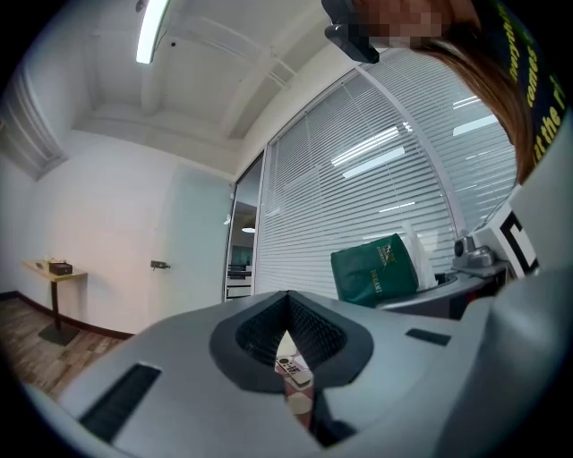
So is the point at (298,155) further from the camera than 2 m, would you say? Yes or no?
no

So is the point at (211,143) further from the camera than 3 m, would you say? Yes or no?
no

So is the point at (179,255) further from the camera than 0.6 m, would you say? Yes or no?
yes

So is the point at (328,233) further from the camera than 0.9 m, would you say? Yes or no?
no

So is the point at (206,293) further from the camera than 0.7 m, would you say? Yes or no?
yes

